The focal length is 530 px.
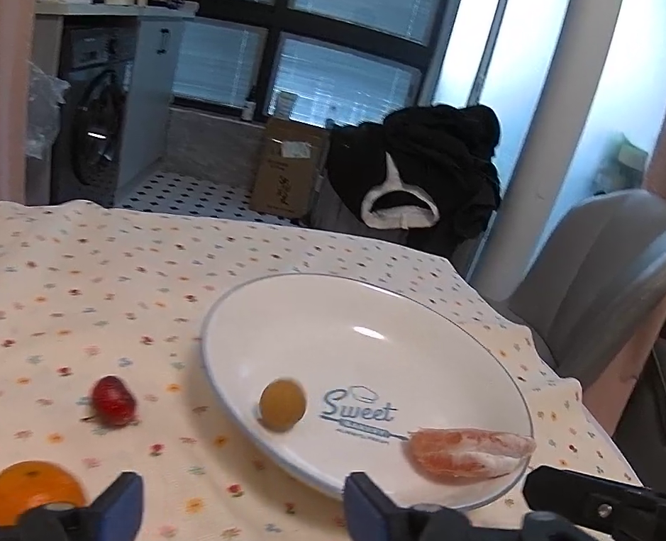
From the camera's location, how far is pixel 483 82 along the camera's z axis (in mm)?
1864

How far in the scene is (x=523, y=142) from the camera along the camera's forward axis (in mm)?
1324

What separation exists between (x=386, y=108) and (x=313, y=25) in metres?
0.600

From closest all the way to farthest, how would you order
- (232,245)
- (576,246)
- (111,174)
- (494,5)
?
(232,245), (576,246), (494,5), (111,174)

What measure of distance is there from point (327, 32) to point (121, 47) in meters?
1.201

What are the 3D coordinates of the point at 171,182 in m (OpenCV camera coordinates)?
(-0.822, -0.475, 2.641)

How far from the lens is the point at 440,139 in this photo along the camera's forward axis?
123.6 cm

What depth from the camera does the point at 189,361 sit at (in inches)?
12.48

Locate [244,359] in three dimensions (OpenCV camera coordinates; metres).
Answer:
(-0.053, 0.053, 0.309)

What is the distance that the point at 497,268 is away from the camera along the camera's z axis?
1381 millimetres

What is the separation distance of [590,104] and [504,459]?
118.4cm

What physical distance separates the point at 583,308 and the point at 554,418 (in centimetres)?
84.2

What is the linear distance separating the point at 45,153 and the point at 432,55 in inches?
78.47

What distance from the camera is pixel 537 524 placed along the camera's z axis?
0.085 meters

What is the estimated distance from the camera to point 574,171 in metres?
1.252

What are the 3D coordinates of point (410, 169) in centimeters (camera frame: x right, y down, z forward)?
(18.6, -24.1, 123.5)

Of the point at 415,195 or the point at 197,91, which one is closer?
the point at 415,195

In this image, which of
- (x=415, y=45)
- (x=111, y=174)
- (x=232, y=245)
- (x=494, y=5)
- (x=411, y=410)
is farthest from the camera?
(x=415, y=45)

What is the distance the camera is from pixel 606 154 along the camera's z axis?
125.8 centimetres

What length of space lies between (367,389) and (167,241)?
0.759ft

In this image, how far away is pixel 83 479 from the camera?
0.214 meters

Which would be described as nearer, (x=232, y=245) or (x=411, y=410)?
(x=411, y=410)
